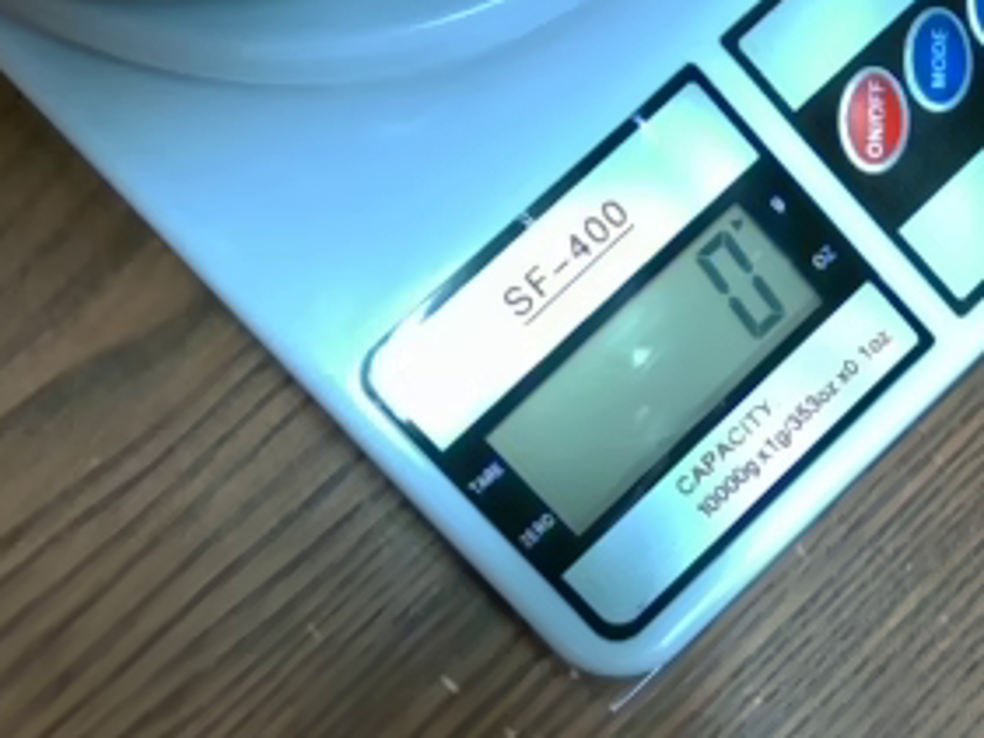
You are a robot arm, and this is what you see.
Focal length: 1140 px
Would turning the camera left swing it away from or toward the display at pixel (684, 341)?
Away from.
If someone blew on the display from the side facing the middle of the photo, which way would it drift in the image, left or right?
Right.
